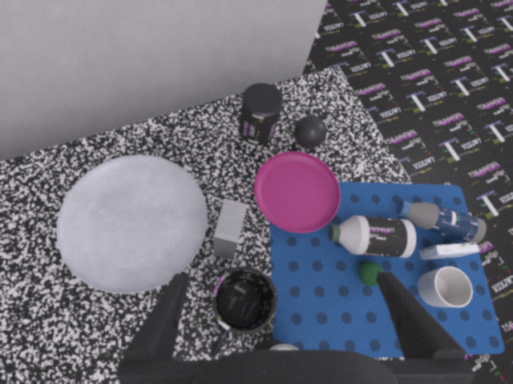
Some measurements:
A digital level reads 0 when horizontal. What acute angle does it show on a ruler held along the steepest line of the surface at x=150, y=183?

1°.

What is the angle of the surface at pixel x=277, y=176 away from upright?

90°.

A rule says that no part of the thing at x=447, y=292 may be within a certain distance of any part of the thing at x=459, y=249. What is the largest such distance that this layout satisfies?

2.2 centimetres.

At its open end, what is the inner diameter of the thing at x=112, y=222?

24.6 centimetres.

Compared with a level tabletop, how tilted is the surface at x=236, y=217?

0°.

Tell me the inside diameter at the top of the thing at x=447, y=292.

6.2 centimetres.

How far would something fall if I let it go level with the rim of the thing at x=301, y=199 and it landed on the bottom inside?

1.3 centimetres.

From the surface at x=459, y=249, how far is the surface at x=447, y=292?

8.6 centimetres.

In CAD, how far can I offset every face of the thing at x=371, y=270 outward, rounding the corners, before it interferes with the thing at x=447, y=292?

7.5 centimetres.

